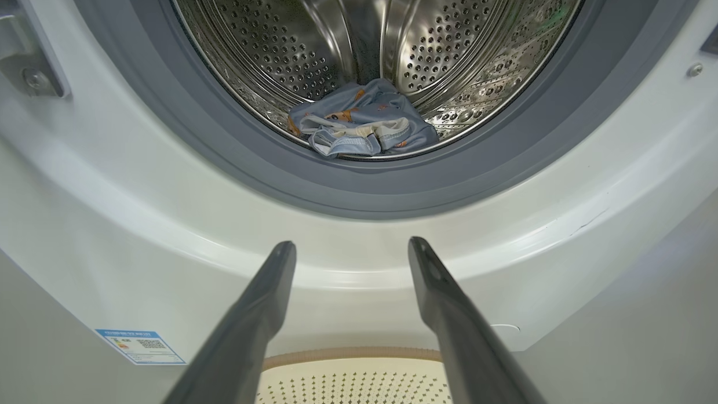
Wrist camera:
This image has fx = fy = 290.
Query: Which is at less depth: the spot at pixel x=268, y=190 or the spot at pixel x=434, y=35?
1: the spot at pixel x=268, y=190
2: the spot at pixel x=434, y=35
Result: 1: the spot at pixel x=268, y=190
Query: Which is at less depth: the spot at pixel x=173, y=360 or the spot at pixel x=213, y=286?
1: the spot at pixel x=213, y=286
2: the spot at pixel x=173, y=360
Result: 1: the spot at pixel x=213, y=286
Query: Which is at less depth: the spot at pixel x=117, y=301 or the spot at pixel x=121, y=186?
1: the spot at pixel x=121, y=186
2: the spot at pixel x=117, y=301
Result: 1: the spot at pixel x=121, y=186
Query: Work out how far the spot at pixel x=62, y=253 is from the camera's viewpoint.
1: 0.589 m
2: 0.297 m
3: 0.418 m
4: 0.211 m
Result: 4: 0.211 m
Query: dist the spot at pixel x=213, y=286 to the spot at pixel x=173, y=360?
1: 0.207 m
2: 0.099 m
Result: 1: 0.207 m
